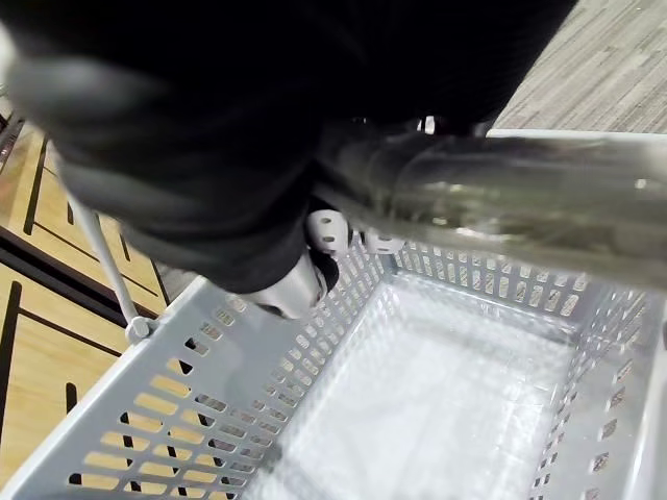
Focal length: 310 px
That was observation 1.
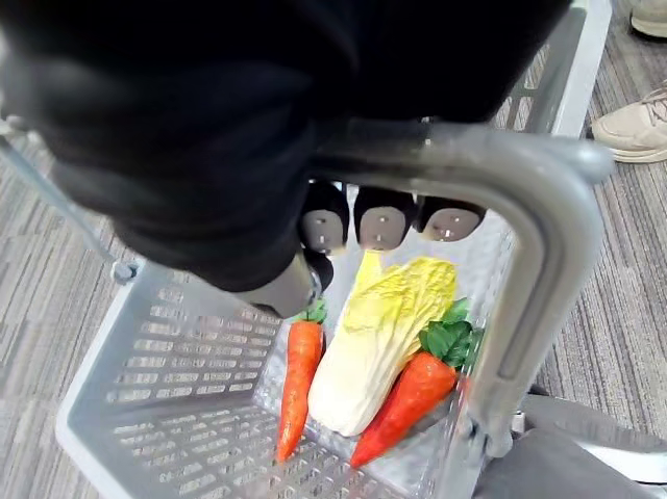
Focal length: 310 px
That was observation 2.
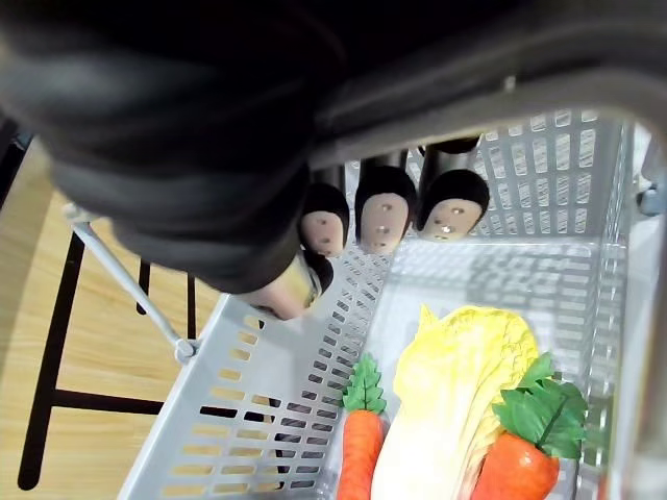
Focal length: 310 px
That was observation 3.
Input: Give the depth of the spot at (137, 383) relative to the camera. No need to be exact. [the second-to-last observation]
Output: 10 in
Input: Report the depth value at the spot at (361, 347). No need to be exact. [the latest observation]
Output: 13 in
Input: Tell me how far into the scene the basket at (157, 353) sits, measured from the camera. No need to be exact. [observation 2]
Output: 10 in
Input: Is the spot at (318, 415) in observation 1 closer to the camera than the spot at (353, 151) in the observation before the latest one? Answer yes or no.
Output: no
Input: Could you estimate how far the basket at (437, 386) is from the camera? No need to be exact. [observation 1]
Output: 12 in
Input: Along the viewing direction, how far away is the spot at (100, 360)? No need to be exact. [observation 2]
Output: 9 in
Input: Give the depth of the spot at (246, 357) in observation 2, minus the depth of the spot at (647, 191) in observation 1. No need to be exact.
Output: 12 in
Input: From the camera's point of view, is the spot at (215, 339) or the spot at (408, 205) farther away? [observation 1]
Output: the spot at (215, 339)
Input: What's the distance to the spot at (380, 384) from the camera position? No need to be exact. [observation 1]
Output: 12 in
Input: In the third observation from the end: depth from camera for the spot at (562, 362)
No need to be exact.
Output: 10 in
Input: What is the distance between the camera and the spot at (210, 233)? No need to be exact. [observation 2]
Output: 3 in
